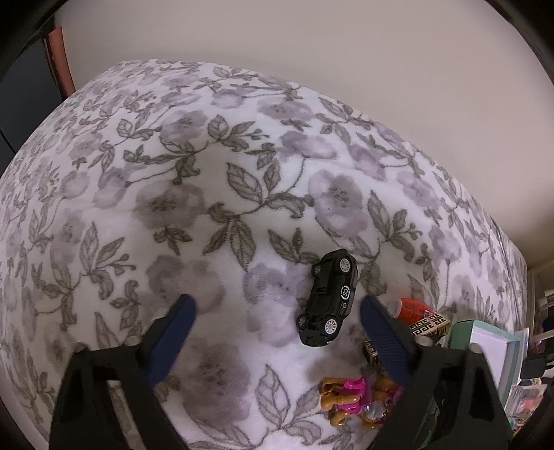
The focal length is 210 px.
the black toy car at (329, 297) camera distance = 13.6 centimetres
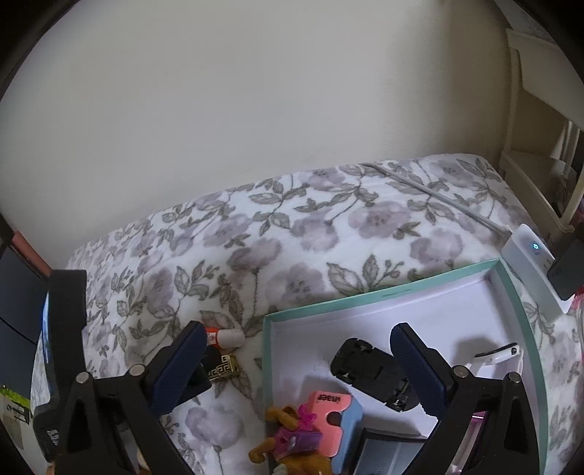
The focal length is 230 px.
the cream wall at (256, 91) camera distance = 26.4 centimetres
